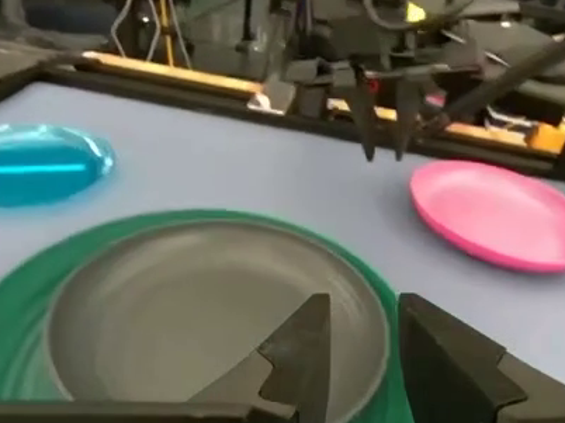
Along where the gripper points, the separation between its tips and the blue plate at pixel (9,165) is 32.0 centimeters.
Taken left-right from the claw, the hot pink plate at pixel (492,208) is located 18.3 centimeters to the right.
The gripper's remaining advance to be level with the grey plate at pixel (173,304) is 15.7 centimeters.
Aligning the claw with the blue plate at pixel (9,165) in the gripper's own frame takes 30.3 centimeters to the left and 3.0 centimeters down.
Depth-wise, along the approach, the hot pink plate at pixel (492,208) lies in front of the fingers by 39.5 centimeters.
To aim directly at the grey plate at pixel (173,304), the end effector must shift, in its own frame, down.
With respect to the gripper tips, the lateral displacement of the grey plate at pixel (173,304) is 10.3 centimeters to the left.
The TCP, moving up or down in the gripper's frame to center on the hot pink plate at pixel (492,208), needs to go 9.5 centimeters down.
